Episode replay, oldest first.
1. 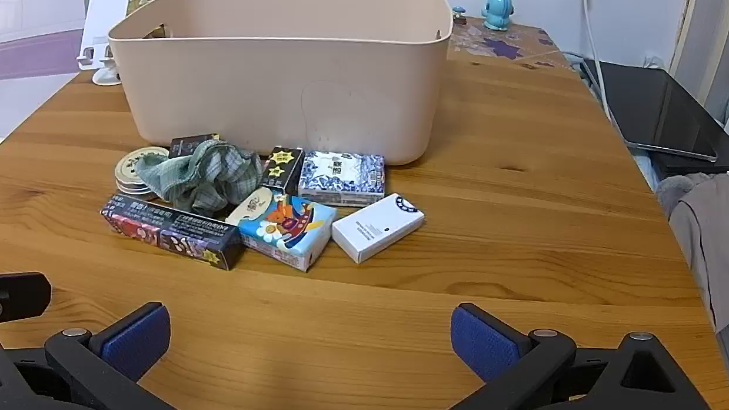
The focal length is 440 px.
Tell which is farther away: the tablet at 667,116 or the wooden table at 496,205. The tablet.
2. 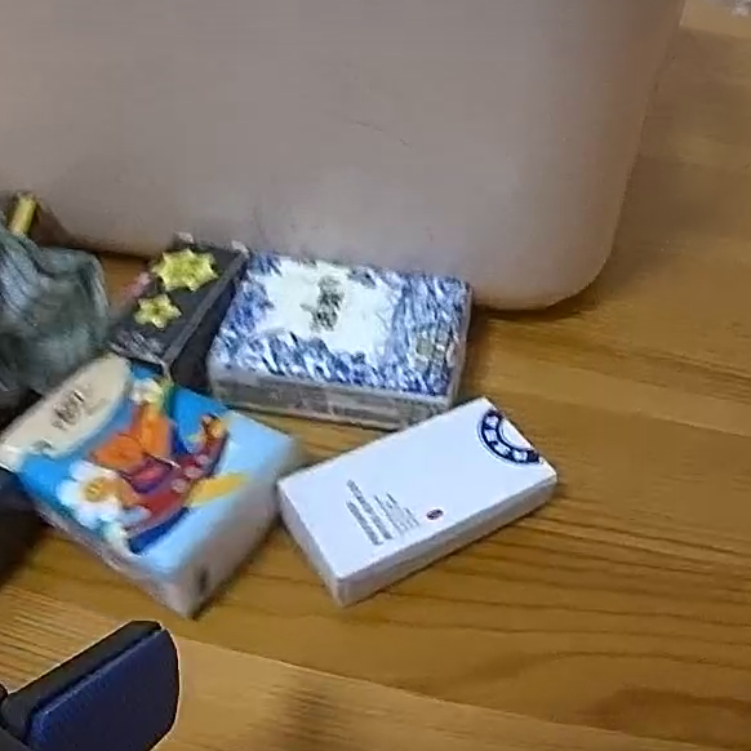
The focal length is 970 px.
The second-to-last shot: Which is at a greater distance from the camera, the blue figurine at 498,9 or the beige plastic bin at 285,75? The blue figurine.
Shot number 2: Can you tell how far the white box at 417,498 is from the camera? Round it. 22 centimetres.
